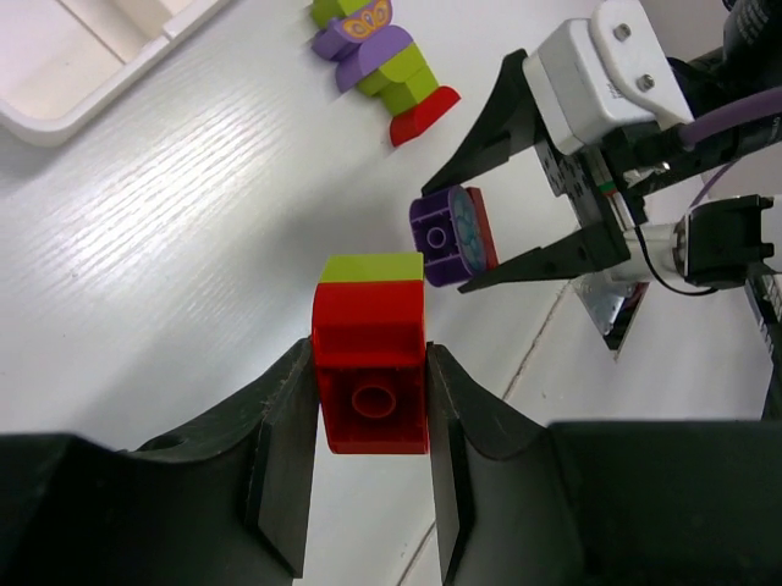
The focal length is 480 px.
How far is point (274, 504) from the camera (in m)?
0.088
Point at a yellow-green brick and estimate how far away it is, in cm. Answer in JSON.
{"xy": [346, 267], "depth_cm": 15.0}
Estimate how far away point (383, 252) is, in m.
0.375
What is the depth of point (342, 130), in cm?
35.8
